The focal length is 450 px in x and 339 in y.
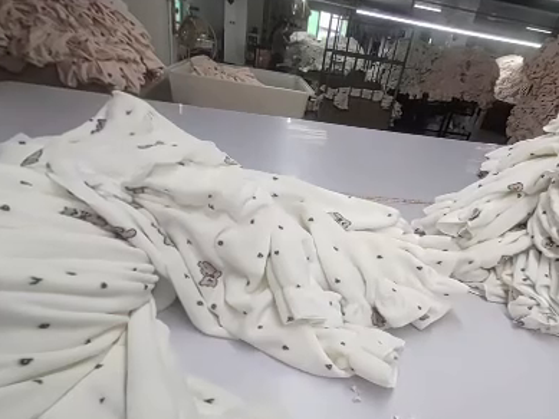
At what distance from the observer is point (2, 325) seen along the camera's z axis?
0.381 m

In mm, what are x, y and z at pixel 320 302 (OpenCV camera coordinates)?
(55, 163, 579)

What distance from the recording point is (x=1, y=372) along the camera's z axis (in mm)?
358

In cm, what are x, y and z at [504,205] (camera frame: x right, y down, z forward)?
(39.1, -1.3, 73.3)

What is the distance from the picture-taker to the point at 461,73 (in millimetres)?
5827

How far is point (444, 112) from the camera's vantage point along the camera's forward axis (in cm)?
627.6

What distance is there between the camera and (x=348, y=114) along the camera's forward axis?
19.436ft

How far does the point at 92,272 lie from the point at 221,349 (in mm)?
205

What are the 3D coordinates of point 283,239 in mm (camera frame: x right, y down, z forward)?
(9, 56, 618)

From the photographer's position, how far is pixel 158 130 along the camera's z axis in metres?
0.771

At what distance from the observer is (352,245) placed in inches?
26.26

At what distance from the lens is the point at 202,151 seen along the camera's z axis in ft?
2.326

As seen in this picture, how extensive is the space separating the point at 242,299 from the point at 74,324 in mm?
214

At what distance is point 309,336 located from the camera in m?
0.541
